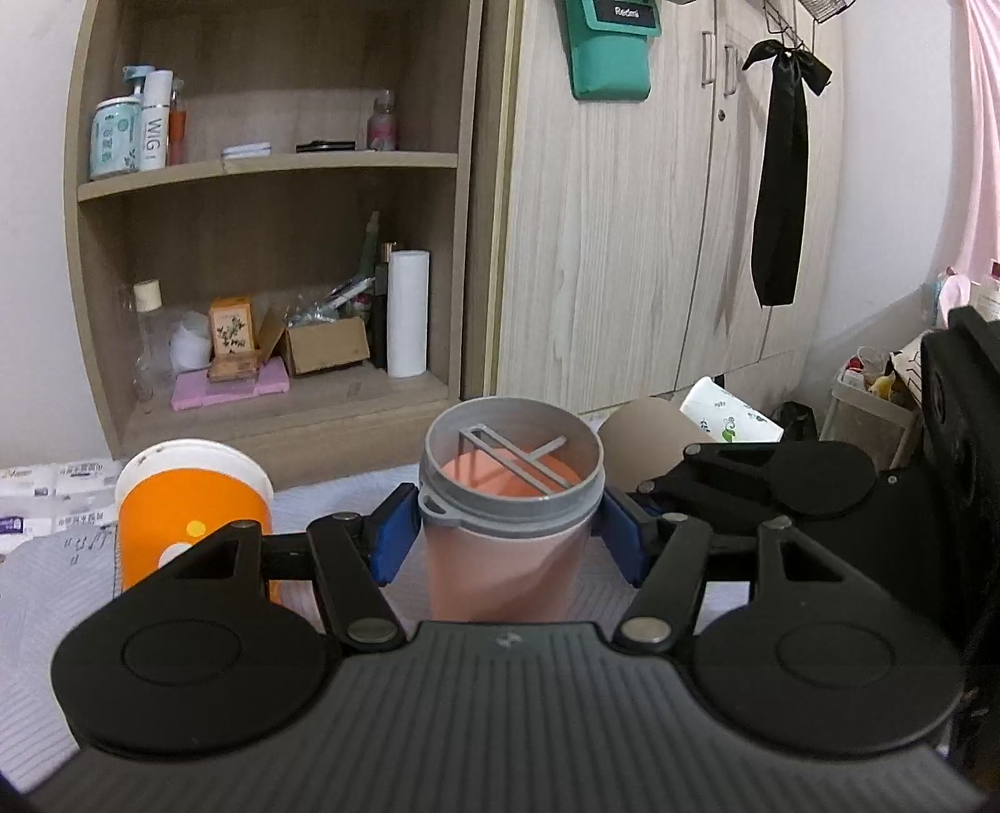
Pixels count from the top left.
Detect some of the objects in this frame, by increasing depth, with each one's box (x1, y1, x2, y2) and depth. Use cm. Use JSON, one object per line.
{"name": "orange paper cup", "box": [116, 439, 274, 590], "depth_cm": 15.2}
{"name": "white paper cup", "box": [680, 377, 784, 443], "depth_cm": 32.3}
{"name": "clear bottle", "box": [168, 78, 187, 166], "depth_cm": 39.5}
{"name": "green pouch", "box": [565, 0, 661, 101], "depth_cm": 43.1}
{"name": "clear bottle", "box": [134, 280, 174, 404], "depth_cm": 52.7}
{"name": "white paper roll", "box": [387, 250, 430, 378], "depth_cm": 59.6}
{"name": "brown cardboard box", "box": [280, 318, 370, 375], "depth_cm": 60.6}
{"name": "black ribbon", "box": [743, 40, 832, 306], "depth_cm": 63.2}
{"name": "clear bottle", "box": [367, 90, 398, 151], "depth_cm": 64.9}

